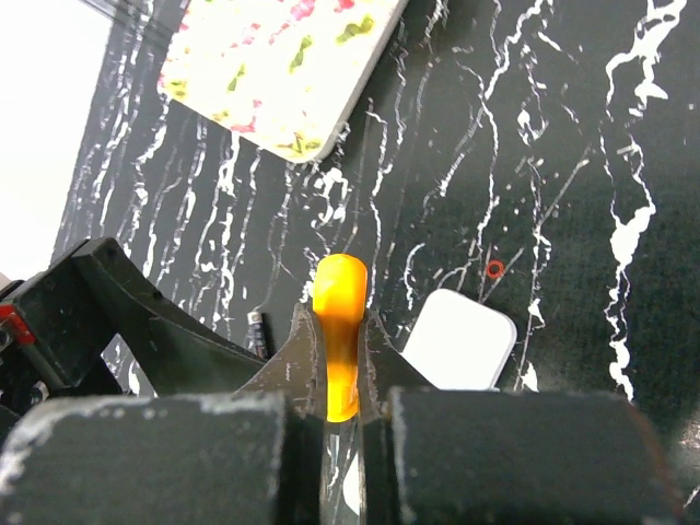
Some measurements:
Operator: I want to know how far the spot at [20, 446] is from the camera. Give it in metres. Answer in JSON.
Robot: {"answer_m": 0.032}
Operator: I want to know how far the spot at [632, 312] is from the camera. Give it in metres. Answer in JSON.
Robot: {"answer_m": 0.187}
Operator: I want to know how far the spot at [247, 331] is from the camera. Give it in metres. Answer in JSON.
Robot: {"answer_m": 0.337}
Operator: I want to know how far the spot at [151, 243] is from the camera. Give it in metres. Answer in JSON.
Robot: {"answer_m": 0.454}
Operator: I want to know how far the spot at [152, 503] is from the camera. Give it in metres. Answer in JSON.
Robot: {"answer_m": 0.030}
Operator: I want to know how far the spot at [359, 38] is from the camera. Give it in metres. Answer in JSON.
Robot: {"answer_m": 0.316}
